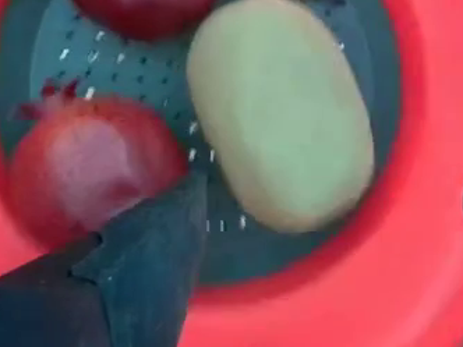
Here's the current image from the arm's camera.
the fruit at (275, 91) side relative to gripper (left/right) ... Left.
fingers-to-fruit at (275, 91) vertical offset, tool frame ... 18 millimeters up.
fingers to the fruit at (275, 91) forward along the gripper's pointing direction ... 20 millimeters.
